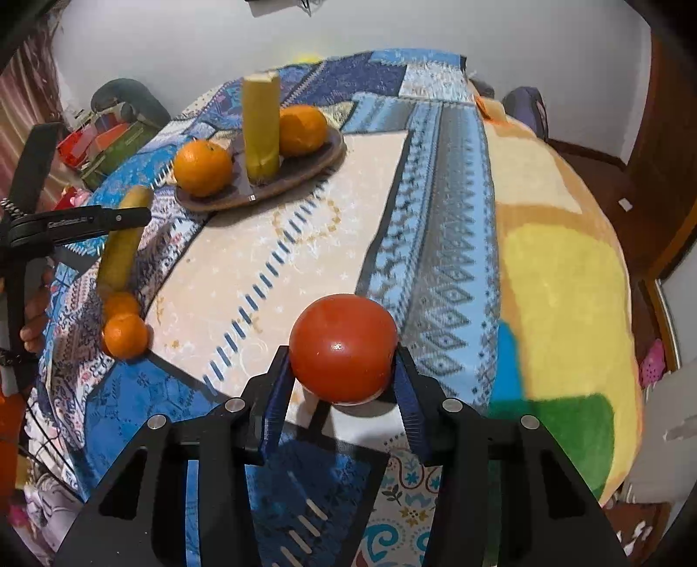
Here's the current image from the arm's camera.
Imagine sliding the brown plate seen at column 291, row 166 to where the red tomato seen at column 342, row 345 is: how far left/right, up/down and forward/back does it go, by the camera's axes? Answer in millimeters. Right 51 mm / down 147 mm / back 153 mm.
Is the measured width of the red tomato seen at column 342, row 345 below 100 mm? Yes.
